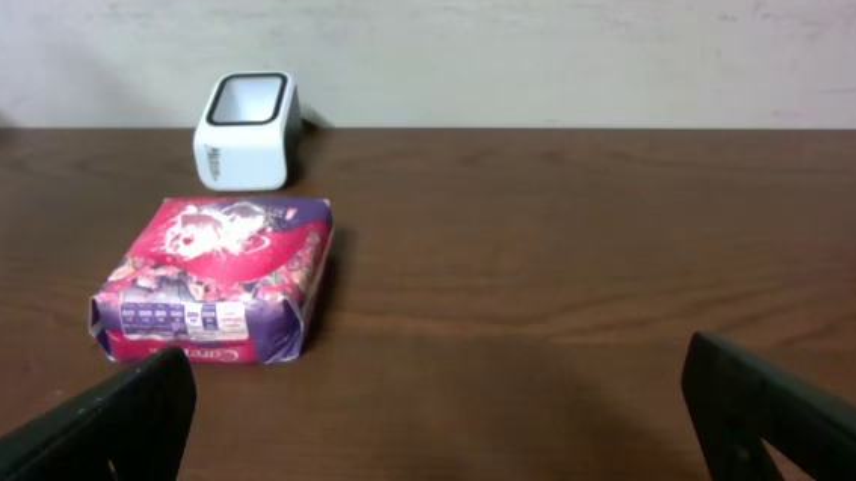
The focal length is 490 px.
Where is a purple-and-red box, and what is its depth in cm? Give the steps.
Pixel: (209, 290)
Endpoints: (107, 280), (319, 280)
Size in the image = 319 - 107 = 212 px
Real size ≈ 12.2 cm
Distance from the camera = focal length * real size / size in the image = 490 * 12.2 / 212 = 28.2 cm
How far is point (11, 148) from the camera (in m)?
0.595
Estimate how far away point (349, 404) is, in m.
0.274
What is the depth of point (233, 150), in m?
0.458
